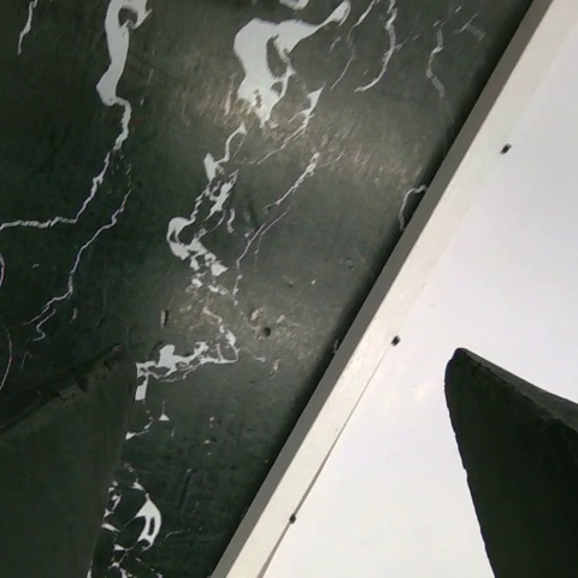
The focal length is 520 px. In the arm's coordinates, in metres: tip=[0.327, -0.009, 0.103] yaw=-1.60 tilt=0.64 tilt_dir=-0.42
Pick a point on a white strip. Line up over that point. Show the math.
White strip: pixel (493, 114)
Going straight down, the gripper lands at: (237, 278)
Error right in the image ~ 0.114 m
Error up in the image ~ 0.070 m
Image right, in the arm's axes = (cos(yaw), sin(yaw)) = (cos(-1.60), sin(-1.60)) = (-0.029, -1.000)
Image up, in the arm's axes = (-sin(yaw), cos(yaw)) = (1.000, -0.029)
Move = error right * image right + error up * image up = 0.114 * (-0.029, -1.000) + 0.070 * (1.000, -0.029) = (0.067, -0.116) m
New position = tip + move = (0.327, -0.009) + (0.067, -0.116) = (0.394, -0.125) m
Distance to move = sqrt(0.067**2 + (-0.116)**2) = 0.134 m
Lined up already (within 0.02 m)? 0.134 >= 0.02, so no
